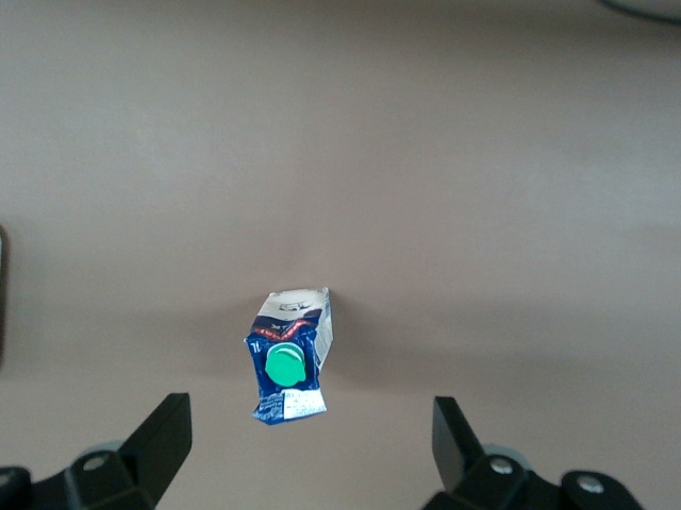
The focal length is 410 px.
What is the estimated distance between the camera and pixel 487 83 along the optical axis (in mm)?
492

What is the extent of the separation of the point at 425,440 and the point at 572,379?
20.9cm

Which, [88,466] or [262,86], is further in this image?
[262,86]

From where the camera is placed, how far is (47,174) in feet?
1.68

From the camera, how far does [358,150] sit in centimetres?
50.3

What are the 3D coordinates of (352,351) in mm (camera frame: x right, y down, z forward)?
(12, 122, 533)

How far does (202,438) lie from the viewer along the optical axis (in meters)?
0.55

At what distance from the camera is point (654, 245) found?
1.682ft

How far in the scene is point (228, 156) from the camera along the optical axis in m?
0.51

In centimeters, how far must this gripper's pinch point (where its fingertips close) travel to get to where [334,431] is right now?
42.0

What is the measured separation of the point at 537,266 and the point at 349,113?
0.30 meters

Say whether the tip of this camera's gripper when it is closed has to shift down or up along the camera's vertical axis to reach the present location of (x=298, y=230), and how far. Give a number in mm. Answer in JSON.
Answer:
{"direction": "up", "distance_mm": 93}

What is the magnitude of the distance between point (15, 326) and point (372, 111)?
1.768 feet

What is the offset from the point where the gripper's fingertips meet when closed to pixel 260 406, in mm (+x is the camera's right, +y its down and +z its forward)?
(-57, 62, 171)

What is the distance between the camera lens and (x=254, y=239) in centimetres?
51.7

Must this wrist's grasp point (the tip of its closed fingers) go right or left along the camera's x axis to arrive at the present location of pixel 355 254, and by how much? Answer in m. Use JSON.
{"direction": "right", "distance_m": 0.027}

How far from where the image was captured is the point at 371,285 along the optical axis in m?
0.52

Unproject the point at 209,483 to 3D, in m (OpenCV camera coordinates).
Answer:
(-0.183, 0.311, 0.558)

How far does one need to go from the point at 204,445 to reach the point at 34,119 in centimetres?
46.9

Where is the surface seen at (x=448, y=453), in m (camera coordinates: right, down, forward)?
(0.033, 0.062, 0.128)

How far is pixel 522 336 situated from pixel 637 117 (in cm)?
30.2

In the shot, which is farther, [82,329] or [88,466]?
[82,329]

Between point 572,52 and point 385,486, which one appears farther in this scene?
point 385,486

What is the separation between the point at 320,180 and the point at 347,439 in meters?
0.34

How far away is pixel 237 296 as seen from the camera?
0.53 meters
